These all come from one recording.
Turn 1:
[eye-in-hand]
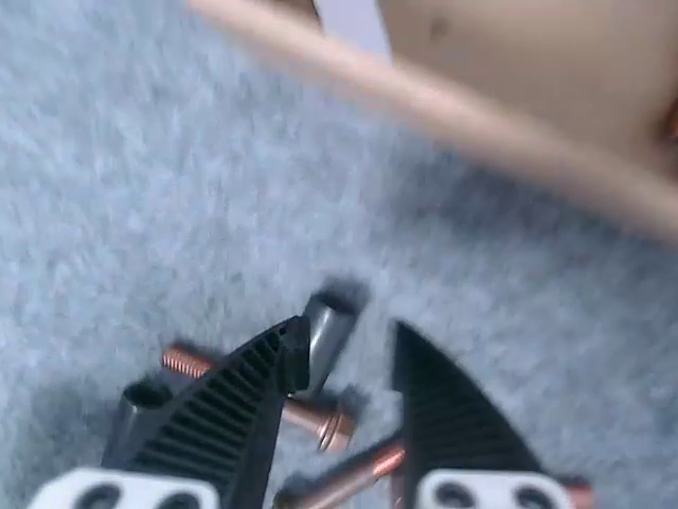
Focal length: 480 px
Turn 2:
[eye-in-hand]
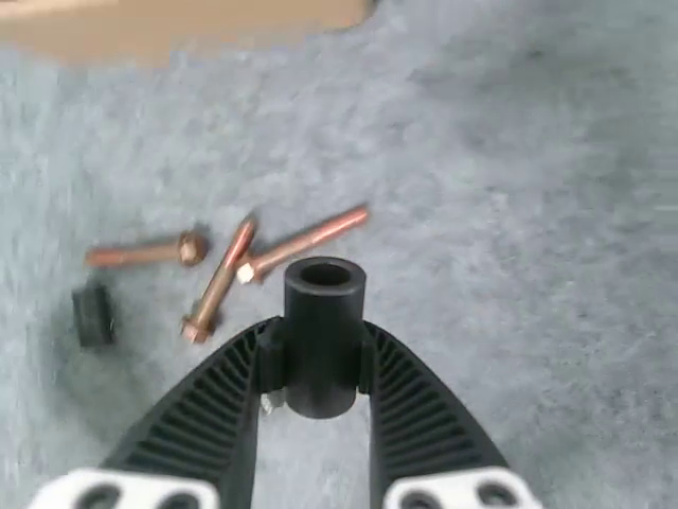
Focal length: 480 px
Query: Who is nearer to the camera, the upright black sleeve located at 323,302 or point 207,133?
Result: The upright black sleeve located at 323,302
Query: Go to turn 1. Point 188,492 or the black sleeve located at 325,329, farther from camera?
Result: The black sleeve located at 325,329
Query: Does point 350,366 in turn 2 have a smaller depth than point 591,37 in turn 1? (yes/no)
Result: Yes
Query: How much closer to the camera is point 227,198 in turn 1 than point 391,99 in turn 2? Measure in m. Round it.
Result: 0.09 metres
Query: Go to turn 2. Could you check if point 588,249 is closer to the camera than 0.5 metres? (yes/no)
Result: Yes
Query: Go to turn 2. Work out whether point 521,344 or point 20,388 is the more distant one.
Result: Point 20,388
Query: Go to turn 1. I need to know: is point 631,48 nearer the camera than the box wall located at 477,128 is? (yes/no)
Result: No
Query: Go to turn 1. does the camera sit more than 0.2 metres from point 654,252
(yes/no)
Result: No
